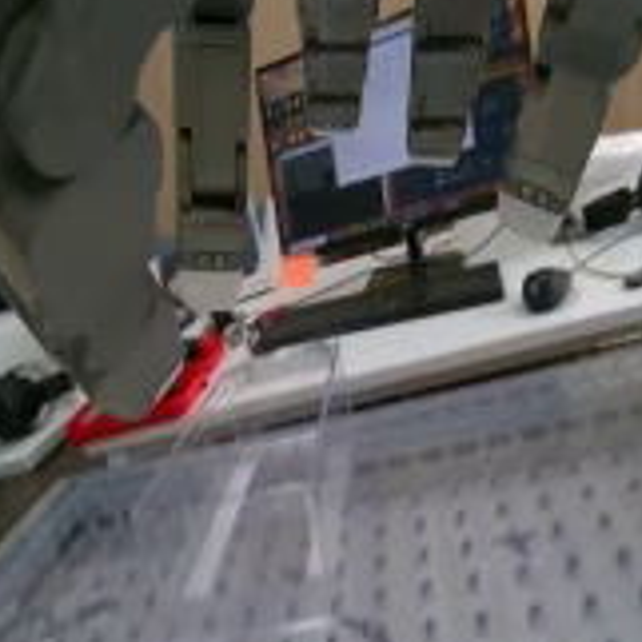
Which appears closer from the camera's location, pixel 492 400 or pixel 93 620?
pixel 93 620

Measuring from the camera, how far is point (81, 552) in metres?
0.42

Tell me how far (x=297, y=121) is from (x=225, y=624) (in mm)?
941

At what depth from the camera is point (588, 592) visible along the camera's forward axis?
0.856ft

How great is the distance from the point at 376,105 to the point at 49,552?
2.859 feet

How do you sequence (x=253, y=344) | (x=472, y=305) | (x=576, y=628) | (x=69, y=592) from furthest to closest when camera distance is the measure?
(x=253, y=344), (x=472, y=305), (x=69, y=592), (x=576, y=628)

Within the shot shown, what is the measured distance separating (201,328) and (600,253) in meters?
0.80

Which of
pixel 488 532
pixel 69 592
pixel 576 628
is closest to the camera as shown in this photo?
pixel 576 628

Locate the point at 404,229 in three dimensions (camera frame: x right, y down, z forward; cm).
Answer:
(16.7, -13.8, 109.9)

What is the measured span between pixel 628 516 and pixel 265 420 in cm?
27.2

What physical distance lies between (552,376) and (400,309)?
0.48m

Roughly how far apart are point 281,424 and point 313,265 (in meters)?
0.69

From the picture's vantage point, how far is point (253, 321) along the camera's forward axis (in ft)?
3.81

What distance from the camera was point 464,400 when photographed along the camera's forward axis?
1.515 feet

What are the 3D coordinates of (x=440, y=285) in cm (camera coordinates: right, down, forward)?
(21.2, -4.8, 97.7)

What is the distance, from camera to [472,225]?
1.33m

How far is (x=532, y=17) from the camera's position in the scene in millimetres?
2383

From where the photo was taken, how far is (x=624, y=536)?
0.28 meters

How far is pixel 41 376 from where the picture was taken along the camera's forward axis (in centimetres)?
108.3

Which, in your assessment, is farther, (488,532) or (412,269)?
(412,269)

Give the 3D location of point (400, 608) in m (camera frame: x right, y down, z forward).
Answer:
(0.041, 0.112, 0.283)

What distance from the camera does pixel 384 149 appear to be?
1094 mm
